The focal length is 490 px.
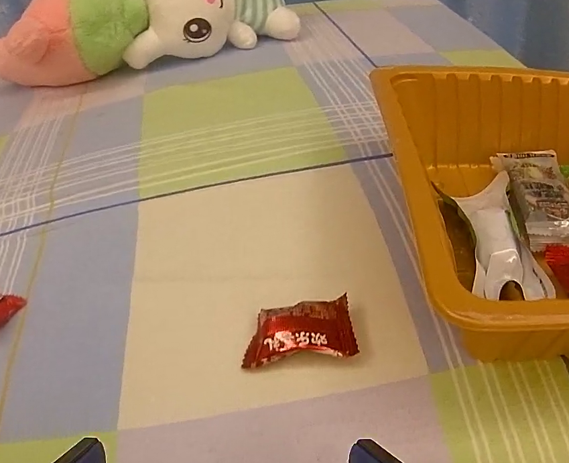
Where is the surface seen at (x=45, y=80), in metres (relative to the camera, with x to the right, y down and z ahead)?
(-0.261, -0.182, 0.506)

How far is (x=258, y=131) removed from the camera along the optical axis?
0.384 metres

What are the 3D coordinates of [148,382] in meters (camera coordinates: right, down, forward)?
(-0.065, 0.071, 0.226)

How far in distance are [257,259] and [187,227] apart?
55 millimetres

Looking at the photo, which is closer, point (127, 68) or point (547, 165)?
point (547, 165)

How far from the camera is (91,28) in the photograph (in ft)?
1.493

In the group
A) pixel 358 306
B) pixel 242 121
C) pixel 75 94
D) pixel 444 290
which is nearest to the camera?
pixel 444 290

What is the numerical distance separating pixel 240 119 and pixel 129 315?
203mm

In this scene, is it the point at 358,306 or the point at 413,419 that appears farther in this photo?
the point at 358,306

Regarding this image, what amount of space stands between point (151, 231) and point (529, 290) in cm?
22.2

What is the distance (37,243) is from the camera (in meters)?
0.317

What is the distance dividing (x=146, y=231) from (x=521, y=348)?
22.7 centimetres

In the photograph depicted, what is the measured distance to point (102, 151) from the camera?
0.396 m

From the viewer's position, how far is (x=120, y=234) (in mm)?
312

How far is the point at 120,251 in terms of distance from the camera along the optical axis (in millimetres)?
300

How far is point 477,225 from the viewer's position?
0.826 feet

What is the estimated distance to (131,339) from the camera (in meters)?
0.247

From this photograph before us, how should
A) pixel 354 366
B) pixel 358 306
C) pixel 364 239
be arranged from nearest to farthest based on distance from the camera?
pixel 354 366, pixel 358 306, pixel 364 239

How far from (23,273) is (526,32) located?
908mm

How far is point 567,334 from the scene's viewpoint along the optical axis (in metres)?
0.183

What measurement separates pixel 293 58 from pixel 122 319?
339 millimetres

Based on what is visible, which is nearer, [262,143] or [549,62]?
[262,143]

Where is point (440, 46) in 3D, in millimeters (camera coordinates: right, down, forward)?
(167, -201, 494)
